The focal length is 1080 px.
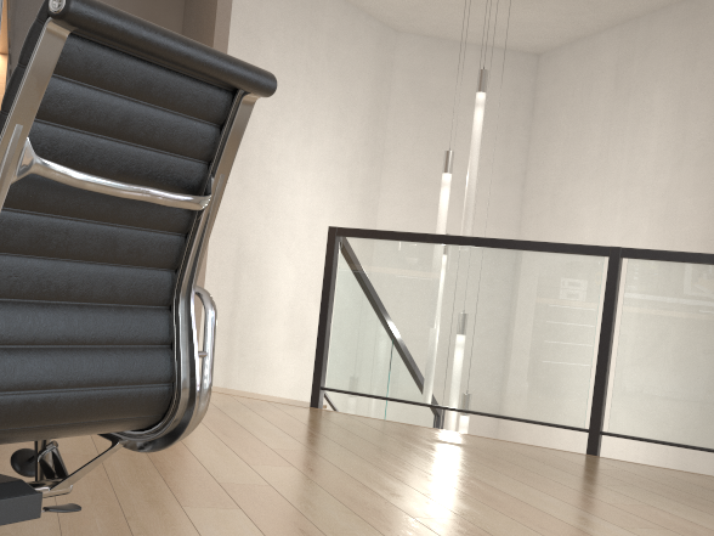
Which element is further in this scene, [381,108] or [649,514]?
[381,108]

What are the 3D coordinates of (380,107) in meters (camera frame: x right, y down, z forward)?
(0.18, -1.23, 8.43)

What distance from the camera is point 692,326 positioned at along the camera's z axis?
507 cm

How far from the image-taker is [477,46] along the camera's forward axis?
8784mm

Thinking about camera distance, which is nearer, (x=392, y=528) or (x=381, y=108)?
(x=392, y=528)

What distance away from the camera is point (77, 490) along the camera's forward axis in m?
3.13

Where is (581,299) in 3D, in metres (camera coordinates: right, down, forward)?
(1.08, 0.16, 5.31)

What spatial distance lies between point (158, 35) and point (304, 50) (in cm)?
610

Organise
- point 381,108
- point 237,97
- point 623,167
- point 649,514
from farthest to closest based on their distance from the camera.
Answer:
point 381,108, point 623,167, point 649,514, point 237,97

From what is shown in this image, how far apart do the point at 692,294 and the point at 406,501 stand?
2165 millimetres

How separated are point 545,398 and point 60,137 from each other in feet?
14.1

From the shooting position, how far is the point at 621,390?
17.0 feet

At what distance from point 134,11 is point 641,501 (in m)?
5.47

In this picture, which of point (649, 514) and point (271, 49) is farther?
point (271, 49)

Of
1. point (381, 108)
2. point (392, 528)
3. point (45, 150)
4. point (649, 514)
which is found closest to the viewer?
point (45, 150)

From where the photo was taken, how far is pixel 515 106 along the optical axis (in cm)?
889

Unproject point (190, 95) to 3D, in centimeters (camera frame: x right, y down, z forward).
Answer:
(-24, -24, 152)

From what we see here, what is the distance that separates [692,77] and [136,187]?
6078 millimetres

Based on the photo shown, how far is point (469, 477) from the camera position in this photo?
13.7 ft

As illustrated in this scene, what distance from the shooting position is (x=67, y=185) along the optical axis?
131 centimetres

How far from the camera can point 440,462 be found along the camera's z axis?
14.6 feet

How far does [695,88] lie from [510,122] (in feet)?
7.16

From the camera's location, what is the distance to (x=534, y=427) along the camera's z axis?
8.29m
